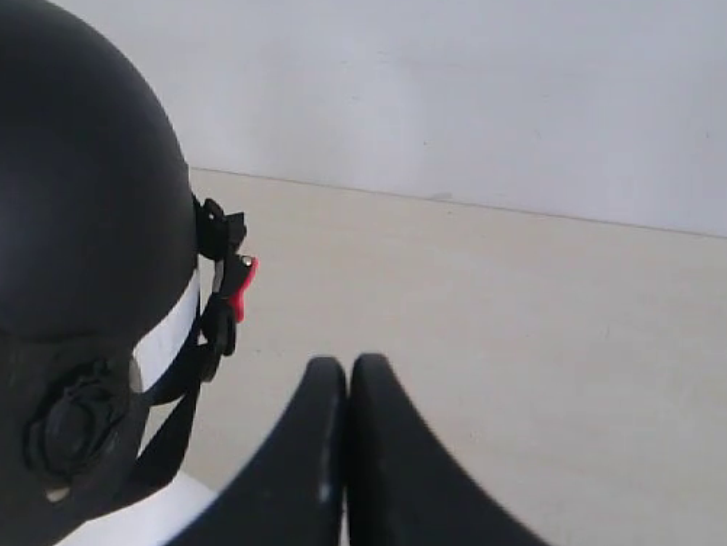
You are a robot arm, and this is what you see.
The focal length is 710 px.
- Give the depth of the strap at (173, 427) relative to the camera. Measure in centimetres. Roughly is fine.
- The depth is 26 centimetres.
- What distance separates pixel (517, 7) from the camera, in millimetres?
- The camera is 519 millimetres from pixel (517, 7).
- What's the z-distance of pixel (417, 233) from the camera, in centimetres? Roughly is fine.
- 67 centimetres.
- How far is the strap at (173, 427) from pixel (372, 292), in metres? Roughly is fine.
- roughly 0.38 metres
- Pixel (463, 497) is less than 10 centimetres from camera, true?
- Yes.
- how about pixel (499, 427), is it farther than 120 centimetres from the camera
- No.
